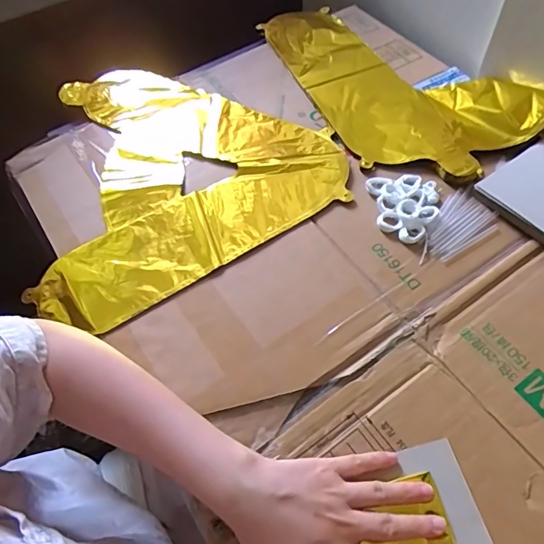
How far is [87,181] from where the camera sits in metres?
0.578

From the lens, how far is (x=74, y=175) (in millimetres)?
593

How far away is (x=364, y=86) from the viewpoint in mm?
637

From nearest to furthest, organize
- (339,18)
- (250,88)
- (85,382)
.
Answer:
(85,382) → (250,88) → (339,18)

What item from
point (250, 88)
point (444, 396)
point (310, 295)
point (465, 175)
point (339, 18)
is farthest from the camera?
point (339, 18)

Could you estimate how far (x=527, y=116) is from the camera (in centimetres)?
56.4

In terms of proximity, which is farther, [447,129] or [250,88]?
[250,88]

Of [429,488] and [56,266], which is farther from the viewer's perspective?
[56,266]

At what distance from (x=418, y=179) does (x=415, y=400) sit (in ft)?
0.846

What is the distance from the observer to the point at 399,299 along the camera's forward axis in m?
0.463

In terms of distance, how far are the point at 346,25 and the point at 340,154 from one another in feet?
1.006

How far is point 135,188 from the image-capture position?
557 millimetres

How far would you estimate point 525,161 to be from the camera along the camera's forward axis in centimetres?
54.3

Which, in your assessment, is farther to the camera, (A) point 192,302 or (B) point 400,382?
(A) point 192,302

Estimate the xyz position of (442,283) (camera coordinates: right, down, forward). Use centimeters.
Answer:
(17.2, 1.1, 47.1)

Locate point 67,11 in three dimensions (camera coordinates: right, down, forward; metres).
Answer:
(-0.441, -0.560, 1.003)

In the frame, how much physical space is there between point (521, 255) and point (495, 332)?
10.1 centimetres

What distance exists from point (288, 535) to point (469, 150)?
0.459 m

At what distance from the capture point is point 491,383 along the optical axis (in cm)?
41.1

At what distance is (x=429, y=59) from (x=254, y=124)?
0.294 meters

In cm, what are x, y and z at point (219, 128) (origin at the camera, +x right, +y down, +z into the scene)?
(-6.7, -18.3, 59.3)

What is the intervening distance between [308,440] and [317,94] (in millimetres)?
450

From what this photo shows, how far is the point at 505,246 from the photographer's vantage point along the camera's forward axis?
0.494 m
